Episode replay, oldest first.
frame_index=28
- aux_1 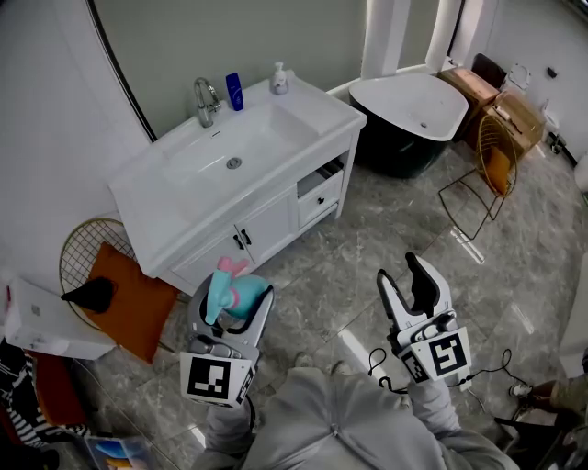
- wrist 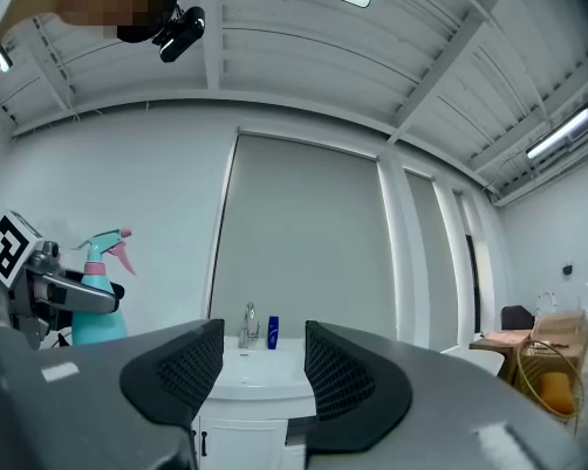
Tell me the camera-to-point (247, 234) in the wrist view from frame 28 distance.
4.1 feet
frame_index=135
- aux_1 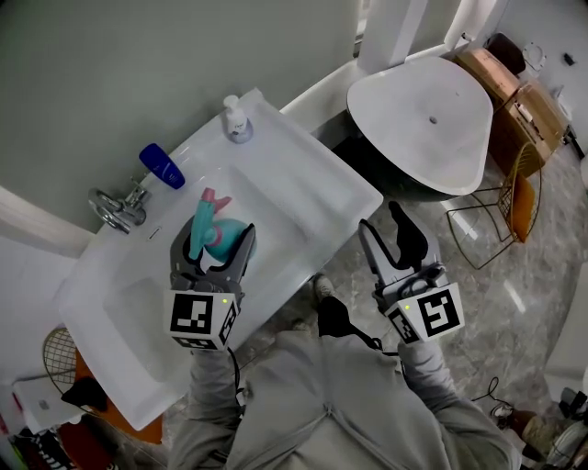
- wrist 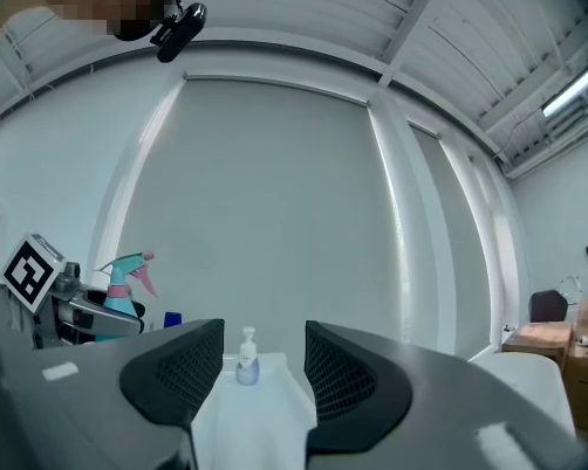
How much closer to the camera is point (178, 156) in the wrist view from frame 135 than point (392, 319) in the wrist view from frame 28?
1.8 feet
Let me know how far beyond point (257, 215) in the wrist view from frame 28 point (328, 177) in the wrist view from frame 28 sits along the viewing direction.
1.2 feet
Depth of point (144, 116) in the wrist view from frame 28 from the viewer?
3.9 feet
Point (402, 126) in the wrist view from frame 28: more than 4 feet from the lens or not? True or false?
true
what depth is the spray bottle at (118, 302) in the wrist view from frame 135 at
0.5 feet
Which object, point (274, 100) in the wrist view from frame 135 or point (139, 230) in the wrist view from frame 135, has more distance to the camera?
point (274, 100) in the wrist view from frame 135
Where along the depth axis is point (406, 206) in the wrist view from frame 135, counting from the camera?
3.4 feet
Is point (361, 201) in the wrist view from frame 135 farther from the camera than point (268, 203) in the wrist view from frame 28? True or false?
false
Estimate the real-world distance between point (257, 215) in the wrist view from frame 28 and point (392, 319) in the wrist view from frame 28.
4.6 feet
